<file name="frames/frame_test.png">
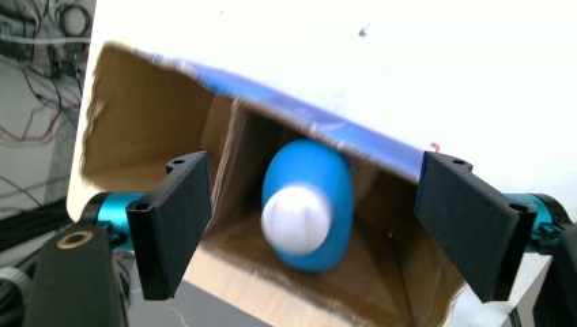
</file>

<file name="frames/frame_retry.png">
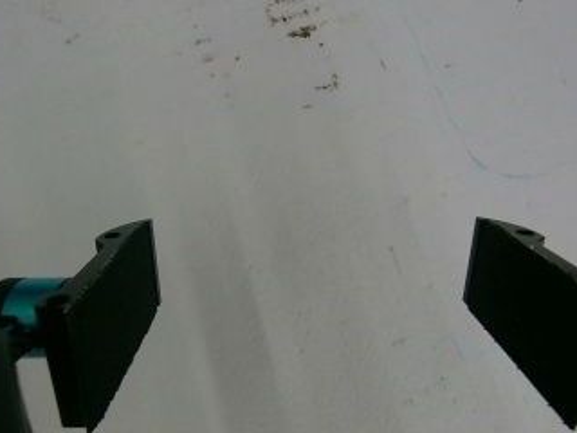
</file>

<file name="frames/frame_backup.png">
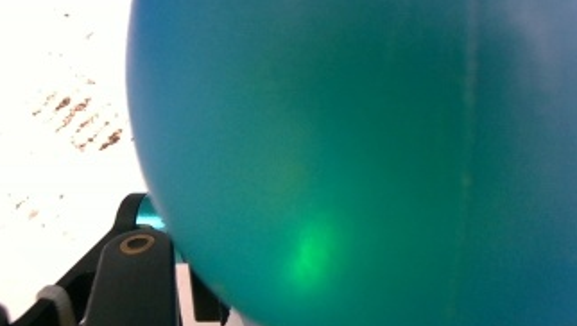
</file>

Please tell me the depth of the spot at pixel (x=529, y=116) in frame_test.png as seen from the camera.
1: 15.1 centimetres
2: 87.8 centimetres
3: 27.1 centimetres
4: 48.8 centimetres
3: 27.1 centimetres
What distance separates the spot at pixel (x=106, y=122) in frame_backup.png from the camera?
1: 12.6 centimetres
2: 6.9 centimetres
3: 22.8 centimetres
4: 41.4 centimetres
3: 22.8 centimetres
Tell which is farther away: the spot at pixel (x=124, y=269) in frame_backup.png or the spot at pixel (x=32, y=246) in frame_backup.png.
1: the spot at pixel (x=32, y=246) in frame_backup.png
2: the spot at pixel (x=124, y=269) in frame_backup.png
1: the spot at pixel (x=32, y=246) in frame_backup.png
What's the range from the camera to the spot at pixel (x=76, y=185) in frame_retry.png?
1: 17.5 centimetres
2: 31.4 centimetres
1: 17.5 centimetres
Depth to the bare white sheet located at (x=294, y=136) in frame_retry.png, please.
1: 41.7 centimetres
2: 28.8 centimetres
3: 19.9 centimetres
3: 19.9 centimetres
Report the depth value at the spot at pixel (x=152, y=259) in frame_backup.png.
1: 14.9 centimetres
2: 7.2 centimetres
2: 7.2 centimetres
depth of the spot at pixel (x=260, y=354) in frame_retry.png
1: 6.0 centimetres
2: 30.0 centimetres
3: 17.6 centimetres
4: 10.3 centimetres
3: 17.6 centimetres
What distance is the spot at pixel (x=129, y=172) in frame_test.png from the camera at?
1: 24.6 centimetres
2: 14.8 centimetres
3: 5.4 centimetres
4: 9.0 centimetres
1: 24.6 centimetres
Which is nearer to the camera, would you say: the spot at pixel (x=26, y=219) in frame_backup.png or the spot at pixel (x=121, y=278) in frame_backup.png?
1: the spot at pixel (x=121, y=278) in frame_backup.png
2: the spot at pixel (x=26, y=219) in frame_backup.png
1: the spot at pixel (x=121, y=278) in frame_backup.png
